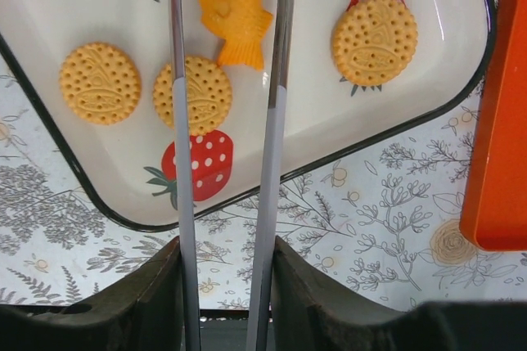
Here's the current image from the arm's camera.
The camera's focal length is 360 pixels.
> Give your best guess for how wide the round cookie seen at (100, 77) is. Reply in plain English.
A grasp on the round cookie seen at (100, 77) requires a jaw opening of about 0.048 metres.
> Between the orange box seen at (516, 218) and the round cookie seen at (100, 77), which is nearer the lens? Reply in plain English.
Looking at the round cookie seen at (100, 77) and the orange box seen at (516, 218), what sits nearer the lens is the round cookie.
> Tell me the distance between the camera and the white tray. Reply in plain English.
The range from the camera to the white tray is 0.230 metres.
